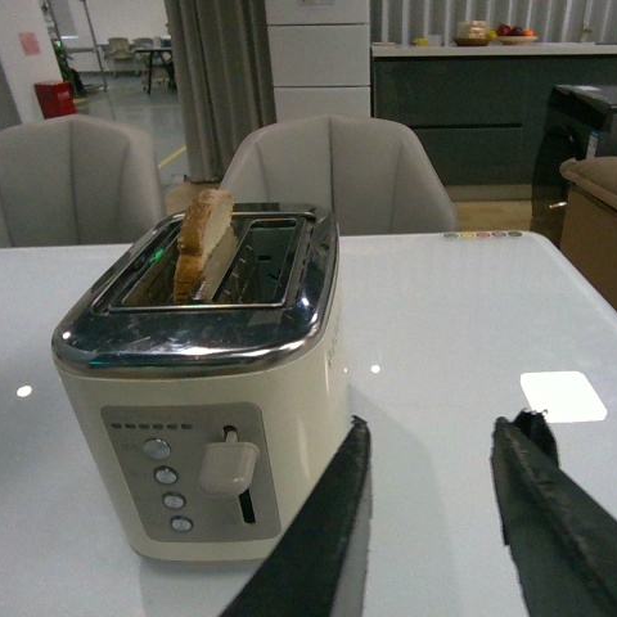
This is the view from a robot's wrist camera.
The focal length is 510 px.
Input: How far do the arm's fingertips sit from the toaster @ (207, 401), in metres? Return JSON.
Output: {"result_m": 0.185}
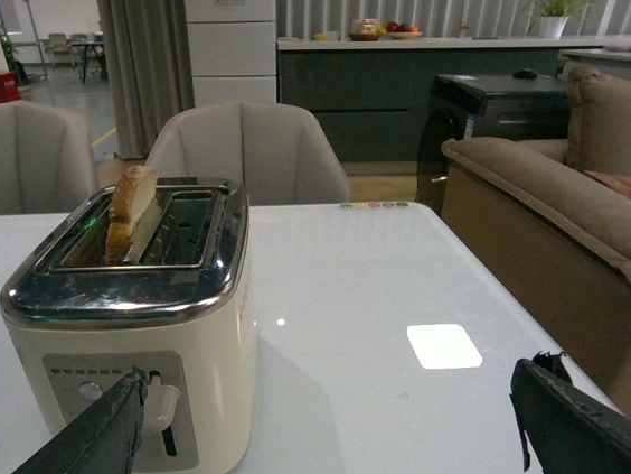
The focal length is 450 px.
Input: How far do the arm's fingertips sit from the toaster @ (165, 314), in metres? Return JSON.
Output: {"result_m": 0.171}
